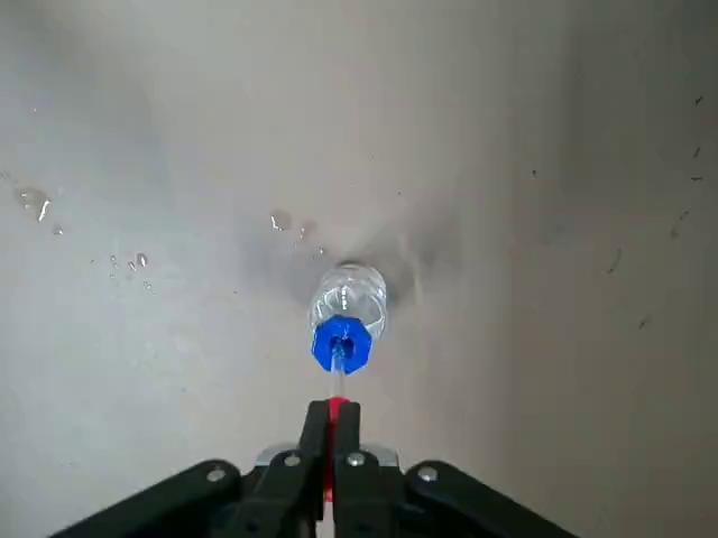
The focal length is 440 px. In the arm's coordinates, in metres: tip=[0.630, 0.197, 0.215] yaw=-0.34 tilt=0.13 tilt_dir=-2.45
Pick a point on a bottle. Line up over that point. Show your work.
Bottle: pixel (348, 308)
Going straight down, the gripper lands at: (358, 322)
Error right in the picture ≈ -0.008 m
Error up in the picture ≈ 0.001 m
Picture right, in the arm's axes = (cos(yaw), sin(yaw)) = (cos(-0.34), sin(-0.34)) = (0.943, -0.333)
Picture up, in the arm's axes = (-sin(yaw), cos(yaw)) = (0.333, 0.943)
Move = error right * picture right + error up * picture up = -0.008 * (0.943, -0.333) + 0.001 * (0.333, 0.943) = (-0.007, 0.004) m
Target = tip + move = (0.630, 0.197) + (-0.007, 0.004) = (0.623, 0.201) m
Distance to move = sqrt((-0.007)^2 + 0.004^2) = 0.008 m
Lined up already (within 0.02 m)? 0.008 < 0.02, so yes
